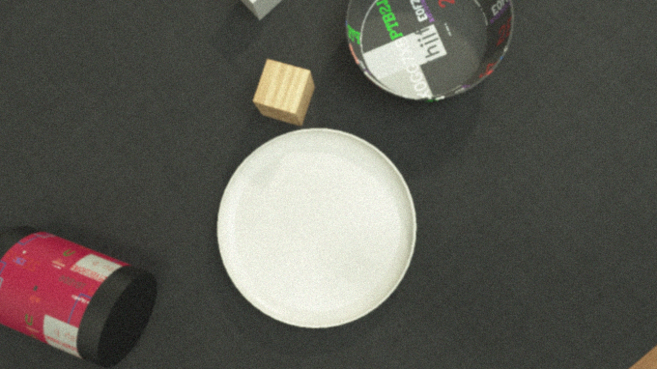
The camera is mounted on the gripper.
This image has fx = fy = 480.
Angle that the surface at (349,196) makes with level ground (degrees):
0°
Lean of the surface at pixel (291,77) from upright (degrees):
90°
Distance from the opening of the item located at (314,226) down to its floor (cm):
0.8 cm
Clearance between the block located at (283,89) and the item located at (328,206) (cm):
0.6 cm
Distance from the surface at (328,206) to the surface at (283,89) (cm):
8.7 cm
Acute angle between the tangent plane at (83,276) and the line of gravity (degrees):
50°
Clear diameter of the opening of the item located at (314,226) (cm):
13.7 cm
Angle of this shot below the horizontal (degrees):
80°
